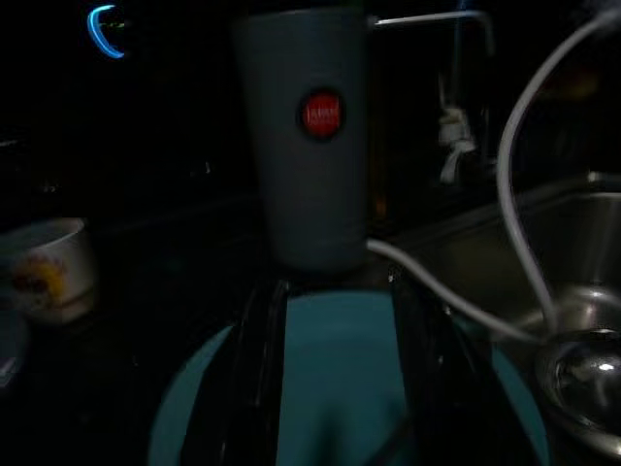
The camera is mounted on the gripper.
1. Which sits closer to the camera, the point at <442, 258> or the point at <263, 55>, in this frame?
the point at <263, 55>
2. If you measured from the camera, would the point at <598, 345> or the point at <37, 231> be closer?
the point at <37, 231>
3. What's the distance from my viewpoint to the point at <272, 99>, in centimeters? Round it.
35 centimetres
4. Who's closer to the camera, the point at <595, 358> or the point at <265, 155>?
the point at <265, 155>
5. what is distance between the point at <37, 231> and the point at <263, 55>
Use centimeters. Round it.
28 centimetres
